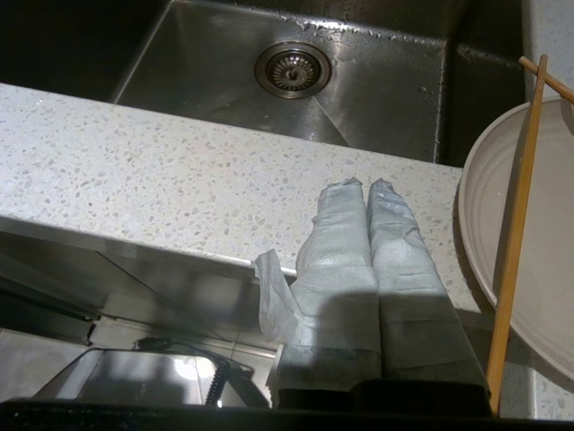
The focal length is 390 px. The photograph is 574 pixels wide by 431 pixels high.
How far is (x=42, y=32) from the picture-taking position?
455 mm

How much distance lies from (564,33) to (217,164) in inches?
12.14

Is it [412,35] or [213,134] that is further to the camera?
[412,35]

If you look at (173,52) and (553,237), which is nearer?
(553,237)

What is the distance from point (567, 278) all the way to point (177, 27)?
65.4cm

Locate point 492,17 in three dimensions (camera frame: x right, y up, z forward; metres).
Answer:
(0.236, 0.227, 0.418)

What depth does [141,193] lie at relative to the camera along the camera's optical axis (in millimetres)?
247

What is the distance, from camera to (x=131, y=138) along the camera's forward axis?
0.27 m

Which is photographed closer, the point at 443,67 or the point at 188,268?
the point at 188,268

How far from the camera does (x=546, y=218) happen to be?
0.736 ft

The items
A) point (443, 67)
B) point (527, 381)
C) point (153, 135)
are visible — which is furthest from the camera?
point (443, 67)

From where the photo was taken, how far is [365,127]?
0.55m

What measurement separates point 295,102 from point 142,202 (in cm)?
37.7

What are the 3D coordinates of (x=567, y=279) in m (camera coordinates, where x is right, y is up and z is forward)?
(0.164, -0.037, 0.208)

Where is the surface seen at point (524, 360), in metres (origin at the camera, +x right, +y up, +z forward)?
(0.131, -0.080, 0.199)

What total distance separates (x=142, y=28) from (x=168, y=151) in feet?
1.50

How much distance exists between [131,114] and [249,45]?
0.41 m

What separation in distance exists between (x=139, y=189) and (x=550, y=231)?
25.4cm

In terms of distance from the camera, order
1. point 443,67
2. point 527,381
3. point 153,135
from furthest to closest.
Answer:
point 443,67 > point 153,135 > point 527,381

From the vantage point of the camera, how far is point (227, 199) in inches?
9.51

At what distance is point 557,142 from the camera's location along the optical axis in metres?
0.24

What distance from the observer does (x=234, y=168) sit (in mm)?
252

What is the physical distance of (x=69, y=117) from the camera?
276mm
